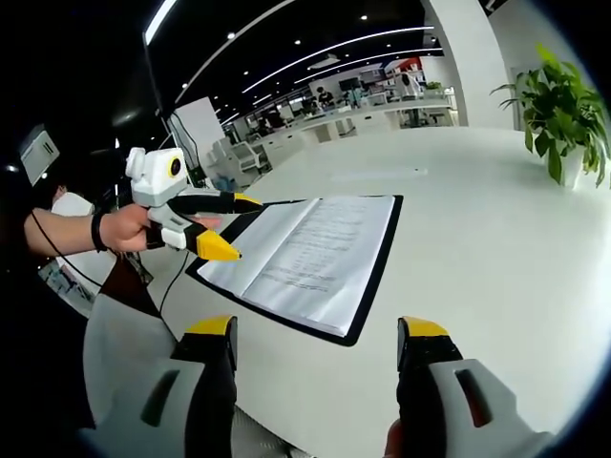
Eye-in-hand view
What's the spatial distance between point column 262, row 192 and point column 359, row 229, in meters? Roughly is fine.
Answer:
Around 0.50 m, point to point.
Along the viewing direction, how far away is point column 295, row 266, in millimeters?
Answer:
It's about 317 mm away.
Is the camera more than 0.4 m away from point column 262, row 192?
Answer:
Yes
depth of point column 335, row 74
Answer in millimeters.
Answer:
Roughly 4394 mm from the viewpoint.
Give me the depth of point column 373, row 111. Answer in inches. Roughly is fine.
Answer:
Somewhere near 80 in.
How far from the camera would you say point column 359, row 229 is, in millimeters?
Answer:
I'd estimate 343 mm.
